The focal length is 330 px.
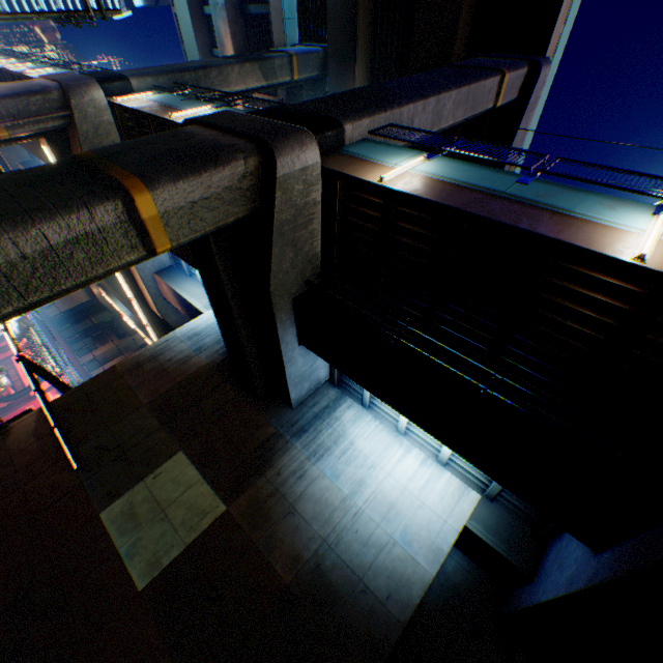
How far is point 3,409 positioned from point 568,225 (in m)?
39.9

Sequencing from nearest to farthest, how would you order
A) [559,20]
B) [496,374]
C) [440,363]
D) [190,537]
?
[496,374] → [440,363] → [190,537] → [559,20]

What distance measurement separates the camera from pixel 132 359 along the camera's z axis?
15.8m

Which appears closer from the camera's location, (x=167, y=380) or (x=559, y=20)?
(x=167, y=380)

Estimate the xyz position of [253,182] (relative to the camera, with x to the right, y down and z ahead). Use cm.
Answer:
(-187, -356, 795)

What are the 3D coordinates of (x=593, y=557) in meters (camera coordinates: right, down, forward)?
(5.64, 4.88, 7.15)

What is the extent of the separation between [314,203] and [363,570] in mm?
10640

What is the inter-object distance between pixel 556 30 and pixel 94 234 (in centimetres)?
2241

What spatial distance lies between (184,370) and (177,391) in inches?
45.2

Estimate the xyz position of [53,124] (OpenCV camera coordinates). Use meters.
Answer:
(-12.51, -9.29, 14.91)

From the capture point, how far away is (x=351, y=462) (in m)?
12.1

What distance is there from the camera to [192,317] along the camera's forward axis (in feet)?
67.2

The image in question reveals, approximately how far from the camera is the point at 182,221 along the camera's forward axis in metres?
7.12

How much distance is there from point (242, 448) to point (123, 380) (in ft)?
22.4

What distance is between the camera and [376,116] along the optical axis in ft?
33.4

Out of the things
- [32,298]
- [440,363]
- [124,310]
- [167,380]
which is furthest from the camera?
[124,310]

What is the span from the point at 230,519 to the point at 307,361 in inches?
230

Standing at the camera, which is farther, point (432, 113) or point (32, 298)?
point (432, 113)

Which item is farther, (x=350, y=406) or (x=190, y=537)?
(x=350, y=406)

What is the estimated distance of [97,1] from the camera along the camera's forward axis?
1177 centimetres

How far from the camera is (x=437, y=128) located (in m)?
13.0

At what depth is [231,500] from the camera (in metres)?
11.2

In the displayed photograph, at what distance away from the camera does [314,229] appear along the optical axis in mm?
9523
